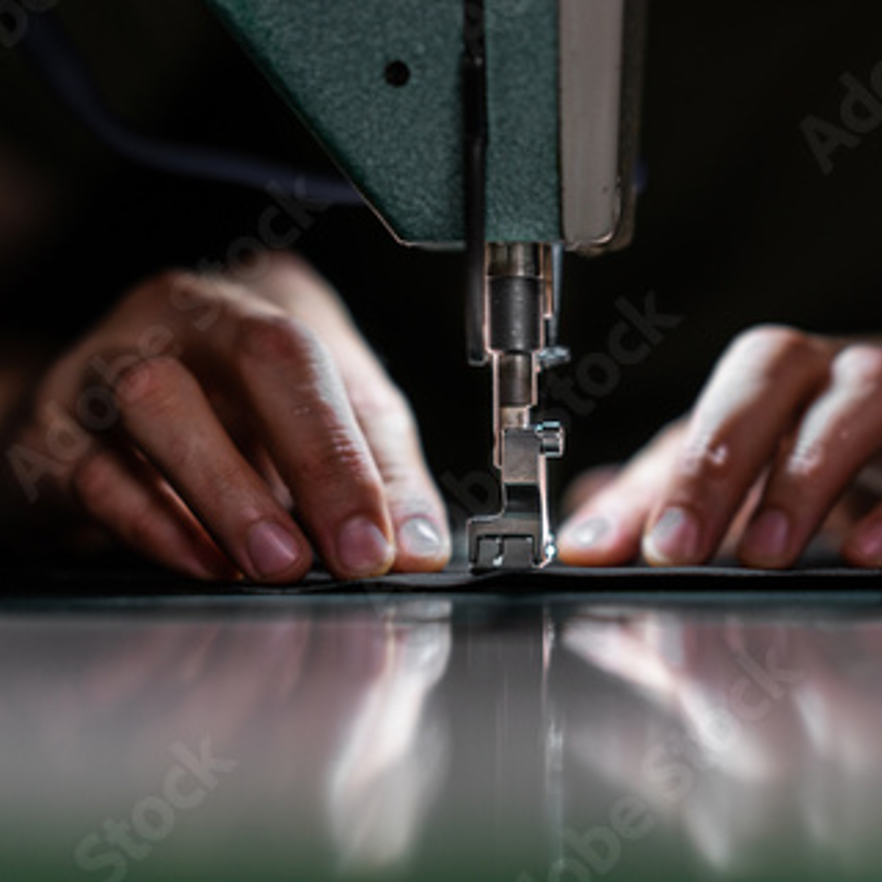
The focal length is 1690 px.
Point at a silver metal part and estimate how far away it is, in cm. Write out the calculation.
Pixel: (516, 406)
Opposite edges: (514, 569), (522, 243)
Size in pixels = √((522 - 514)² + (569 - 243)²) = 326 px
True size ≈ 8.0 cm
Depth = focal length · true size / size in pixels = 1690 · 8.0 / 326 = 41.5 cm
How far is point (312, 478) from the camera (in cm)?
44.4
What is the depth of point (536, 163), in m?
0.40
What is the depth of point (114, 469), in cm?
47.7
